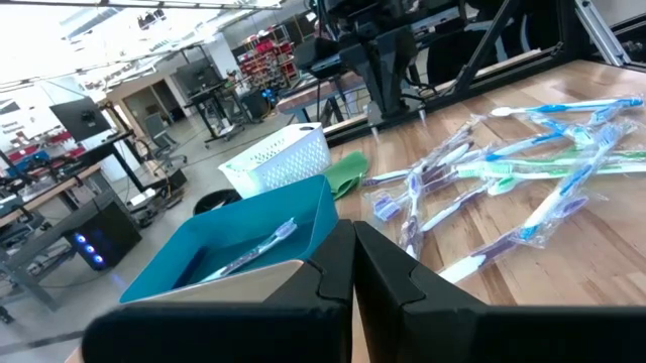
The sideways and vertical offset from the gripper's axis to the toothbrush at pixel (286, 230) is 7 centimeters left and 17 centimeters down.
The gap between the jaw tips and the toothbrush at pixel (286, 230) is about 38 centimeters.
